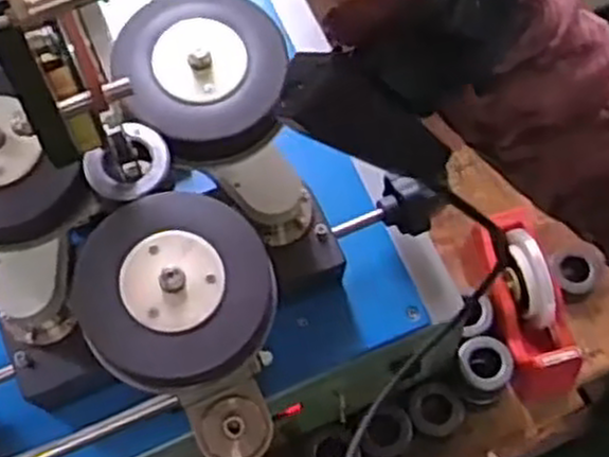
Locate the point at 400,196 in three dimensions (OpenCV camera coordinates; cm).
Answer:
(8.9, -2.9, 77.2)

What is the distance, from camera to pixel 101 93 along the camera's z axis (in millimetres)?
535

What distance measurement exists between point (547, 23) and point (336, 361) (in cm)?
55.6

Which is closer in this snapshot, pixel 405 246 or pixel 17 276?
pixel 17 276

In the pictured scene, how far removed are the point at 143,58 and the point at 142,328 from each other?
20.9cm

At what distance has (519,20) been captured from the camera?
30.3 centimetres

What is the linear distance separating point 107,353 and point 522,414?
1.768 ft

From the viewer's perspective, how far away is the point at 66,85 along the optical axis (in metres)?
0.546

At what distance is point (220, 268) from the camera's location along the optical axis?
1.884 ft

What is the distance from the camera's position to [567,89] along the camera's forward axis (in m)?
0.315

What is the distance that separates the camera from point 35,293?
67.2cm

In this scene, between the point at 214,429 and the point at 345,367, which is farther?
the point at 345,367

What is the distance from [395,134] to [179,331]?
0.277 m

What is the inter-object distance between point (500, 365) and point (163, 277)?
1.565 feet

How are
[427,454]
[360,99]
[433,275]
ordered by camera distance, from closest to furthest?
[360,99]
[433,275]
[427,454]

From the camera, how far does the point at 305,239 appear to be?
752 mm

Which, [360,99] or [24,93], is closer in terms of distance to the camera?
[360,99]

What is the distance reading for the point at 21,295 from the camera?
26.32 inches

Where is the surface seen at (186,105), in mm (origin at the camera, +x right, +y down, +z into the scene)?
(-88, -92, 627)

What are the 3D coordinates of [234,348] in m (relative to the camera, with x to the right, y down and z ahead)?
(-0.049, 0.083, 0.578)

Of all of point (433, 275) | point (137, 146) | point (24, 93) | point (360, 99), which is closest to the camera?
point (360, 99)

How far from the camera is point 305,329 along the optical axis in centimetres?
80.2

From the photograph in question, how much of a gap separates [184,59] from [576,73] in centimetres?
37.9
